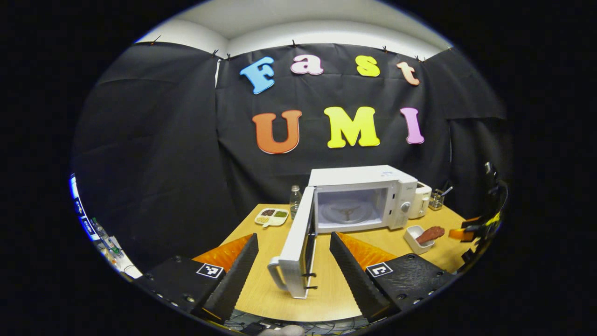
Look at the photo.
Is the spot at <361, 276> farther from the camera than the spot at <245, 148>, or is it the other way around?
A. the spot at <245, 148> B. the spot at <361, 276>
A
distance from camera to the spot at <355, 86>?
A. 81.4cm B. 143.5cm
A
What is the distance between the camera and the spot at <308, 108>?
A. 18.7cm B. 87.3cm C. 40.4cm
B
From the camera, how far is the spot at <402, 112>?
A. 77.4cm B. 129.2cm C. 46.4cm D. 215.8cm
A
how far is the spot at <355, 86> from the spot at <308, 108> in real life
A. 39.5cm B. 68.1cm C. 117.6cm
A
Which is closer: the spot at <328, 108>, the spot at <350, 258>?
A. the spot at <328, 108> B. the spot at <350, 258>
B
